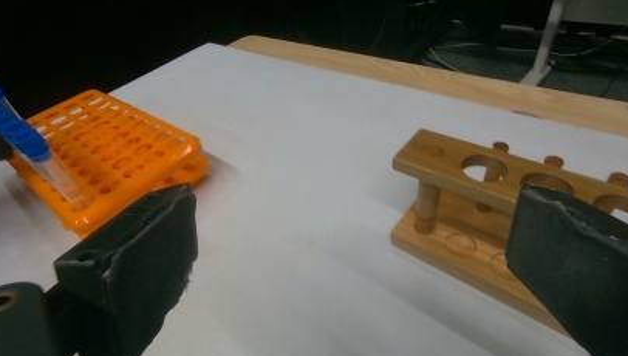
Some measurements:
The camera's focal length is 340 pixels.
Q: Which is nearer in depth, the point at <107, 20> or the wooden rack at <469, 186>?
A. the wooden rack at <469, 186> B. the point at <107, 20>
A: A.
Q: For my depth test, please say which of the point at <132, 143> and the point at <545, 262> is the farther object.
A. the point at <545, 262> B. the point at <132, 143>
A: B.
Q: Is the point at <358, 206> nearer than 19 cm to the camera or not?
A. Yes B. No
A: B.
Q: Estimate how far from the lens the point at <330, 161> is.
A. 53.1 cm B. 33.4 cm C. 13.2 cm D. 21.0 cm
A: B.
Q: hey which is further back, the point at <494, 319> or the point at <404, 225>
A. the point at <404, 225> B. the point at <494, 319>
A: A.
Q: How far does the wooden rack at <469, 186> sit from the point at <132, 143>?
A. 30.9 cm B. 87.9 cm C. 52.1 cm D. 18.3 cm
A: A.
